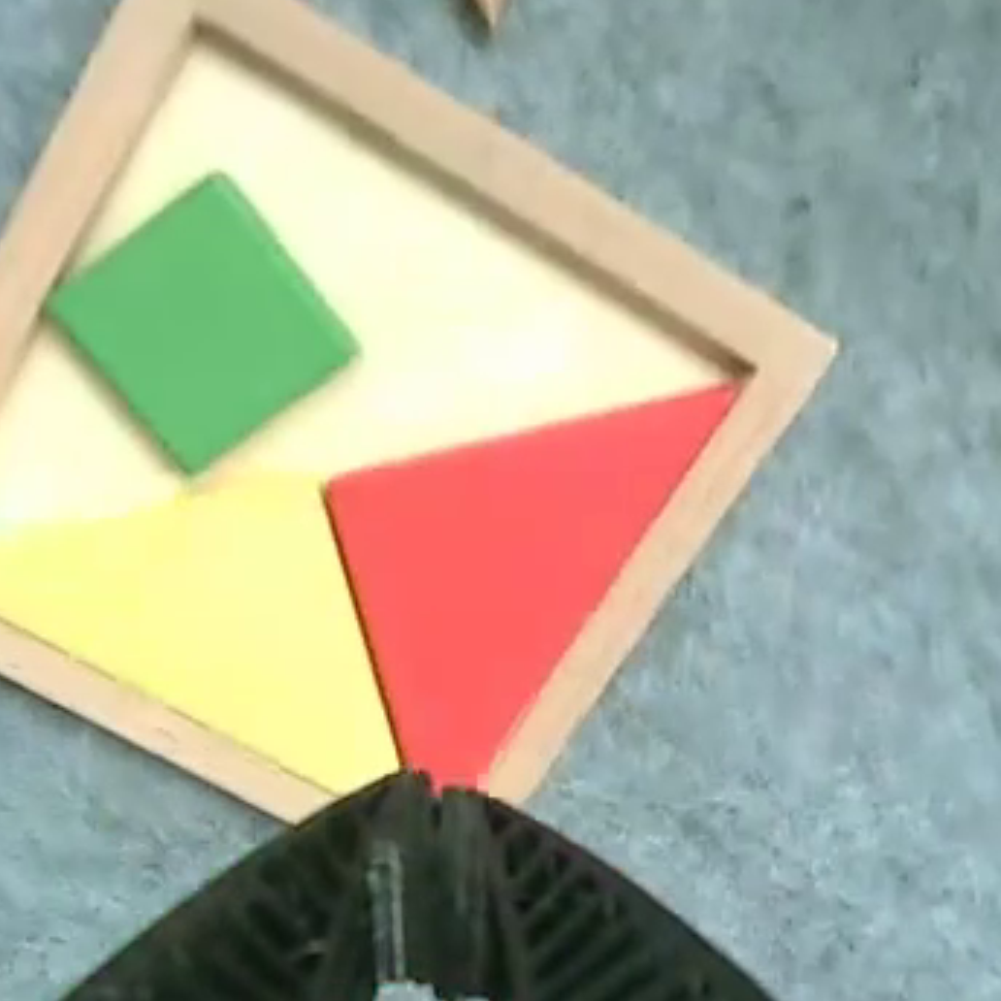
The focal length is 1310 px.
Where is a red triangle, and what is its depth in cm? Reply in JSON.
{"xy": [484, 548], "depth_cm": 21.6}
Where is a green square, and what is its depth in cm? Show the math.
Location: (208, 330)
Edge pixels: (131, 234), (272, 415)
Span in pixels = √((272 − 131)² + (415 − 234)²) = 229 px
True span ≈ 3.4 cm
Depth = focal length × true span / span in pixels = 1310 × 3.4 / 229 = 19.4 cm
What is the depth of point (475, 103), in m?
0.206
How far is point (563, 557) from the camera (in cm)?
21.7
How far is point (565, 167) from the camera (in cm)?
20.9
